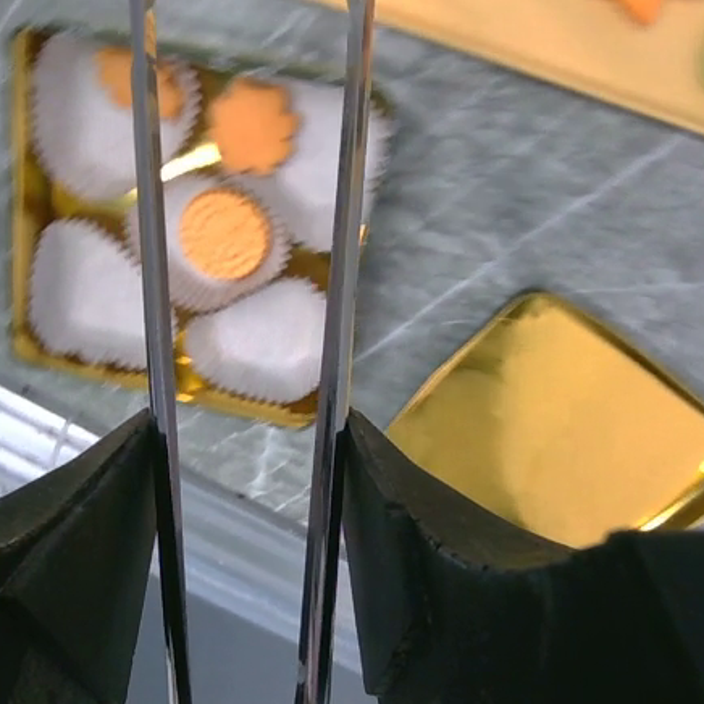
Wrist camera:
How big is the sideways gap from the hand to the yellow tray at pixel (548, 420), and which way?
Answer: right by 165 mm
What's the remaining forward stroke to the orange cookie at pixel (254, 123)?
Answer: approx. 192 mm
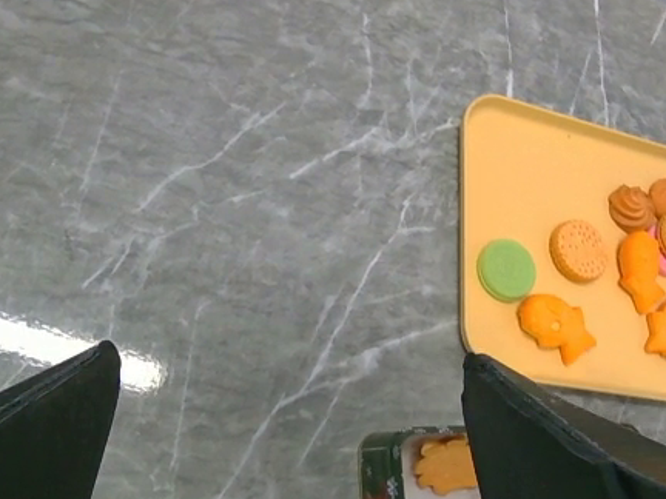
How big is the sideways gap from the hand to the yellow tray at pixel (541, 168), and which way?
Answer: right by 184 mm
What's the remaining forward stroke to the yellow tray?
Answer: approx. 301 mm
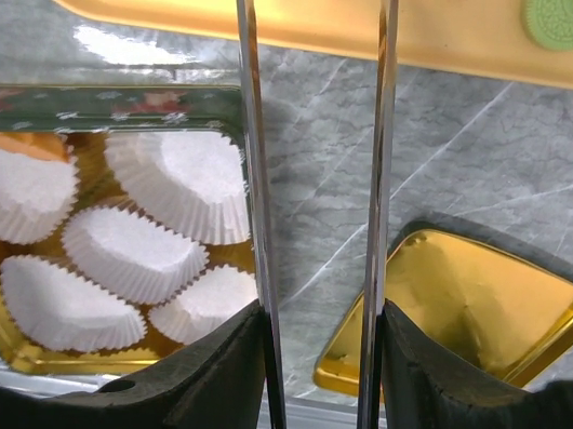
How big is the sideways gap from the hand to the orange tray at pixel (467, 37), and which way?
Answer: right by 68 mm
What's the remaining forward stroke to the orange tray?
Answer: approx. 135 mm
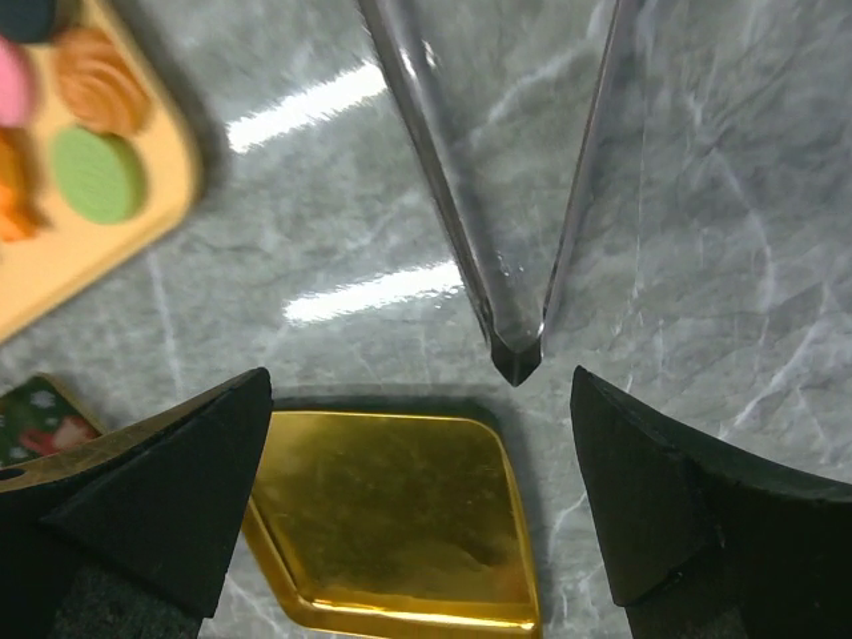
How big is the sideways gap from the hand to the yellow tray at pixel (72, 252), and which way?
Answer: left by 184 mm
What's the remaining forward stroke to the gold tin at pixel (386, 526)?
Answer: approx. 20 mm
